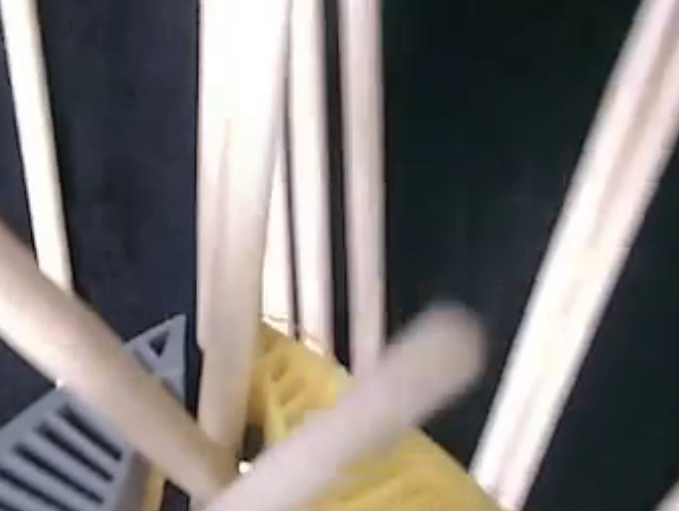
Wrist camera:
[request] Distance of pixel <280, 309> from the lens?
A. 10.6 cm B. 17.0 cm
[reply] B. 17.0 cm
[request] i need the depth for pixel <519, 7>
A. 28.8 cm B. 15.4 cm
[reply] B. 15.4 cm
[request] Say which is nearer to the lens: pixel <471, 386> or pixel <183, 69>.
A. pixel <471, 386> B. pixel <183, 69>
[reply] B. pixel <183, 69>
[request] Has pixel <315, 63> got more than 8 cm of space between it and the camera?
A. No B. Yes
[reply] B. Yes
